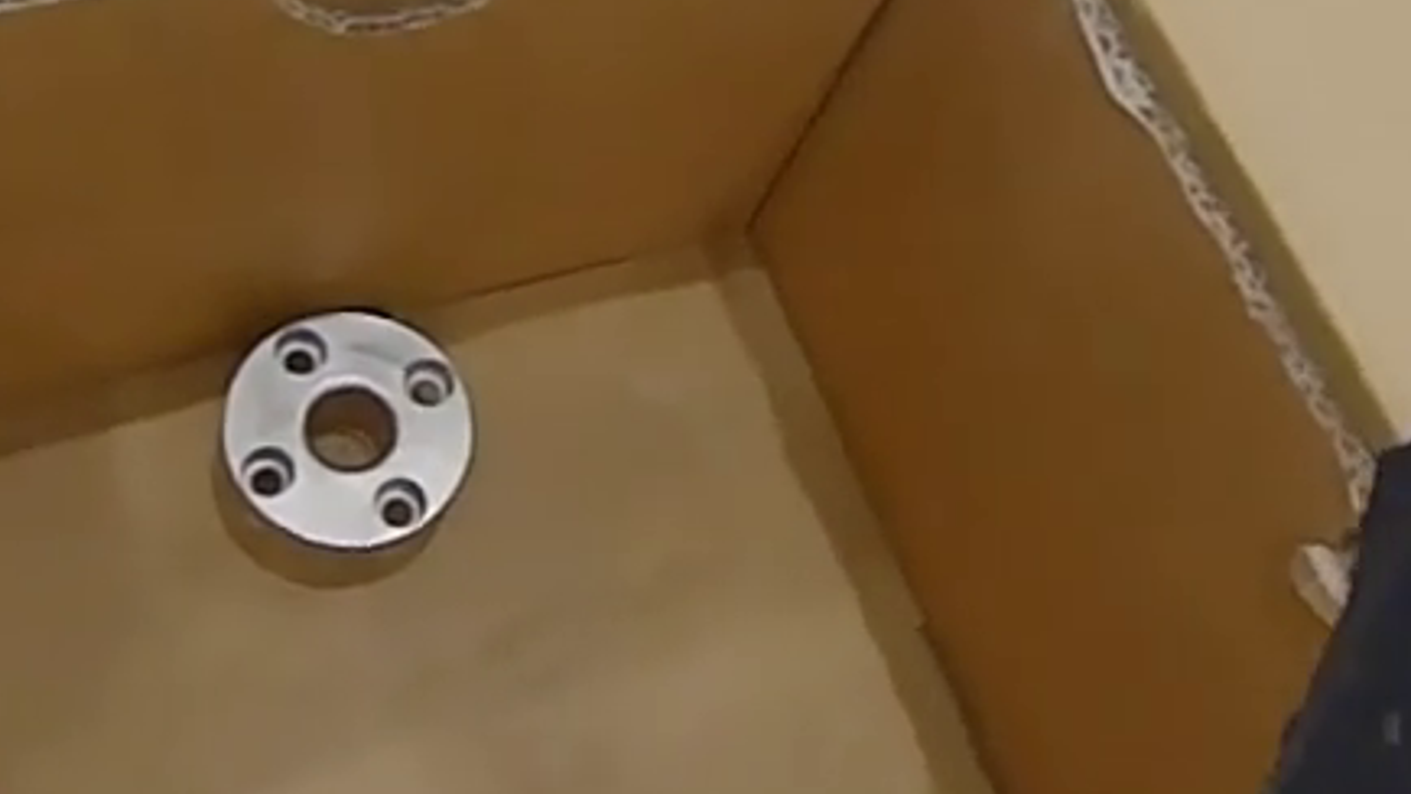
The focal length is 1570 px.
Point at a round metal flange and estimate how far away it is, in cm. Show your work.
Location: (342, 424)
Endpoints: (222, 434), (473, 434)
Span in the image = 473 - 222 = 251 px
True span ≈ 5.5 cm
Depth = focal length · true span / span in the image = 1570 · 5.5 / 251 = 34.4 cm
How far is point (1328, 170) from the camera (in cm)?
25.9
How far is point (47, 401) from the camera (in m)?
0.36
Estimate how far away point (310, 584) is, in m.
0.36
